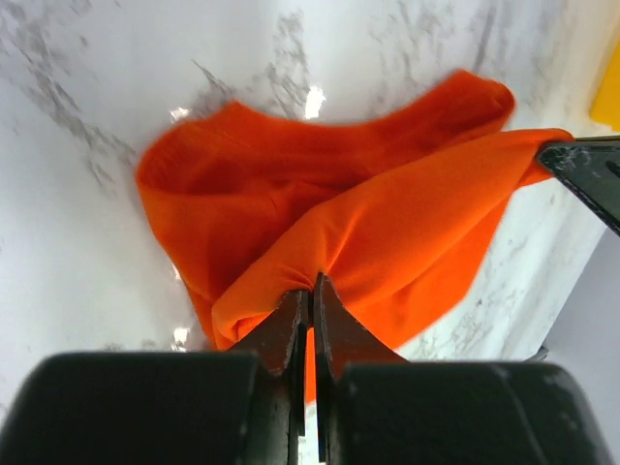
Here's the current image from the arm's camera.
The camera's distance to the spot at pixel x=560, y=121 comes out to 0.37 m.
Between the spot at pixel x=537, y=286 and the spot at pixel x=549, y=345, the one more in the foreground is the spot at pixel x=537, y=286.
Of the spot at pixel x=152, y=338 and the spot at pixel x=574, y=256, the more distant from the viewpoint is the spot at pixel x=574, y=256.
